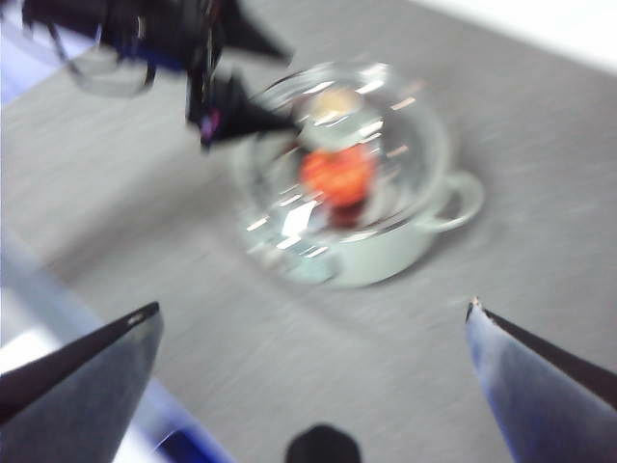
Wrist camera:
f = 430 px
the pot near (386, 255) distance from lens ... 45 cm.
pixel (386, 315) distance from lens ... 51 cm.
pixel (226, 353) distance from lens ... 50 cm.
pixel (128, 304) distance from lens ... 54 cm.
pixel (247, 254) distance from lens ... 57 cm.
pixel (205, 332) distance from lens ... 52 cm.
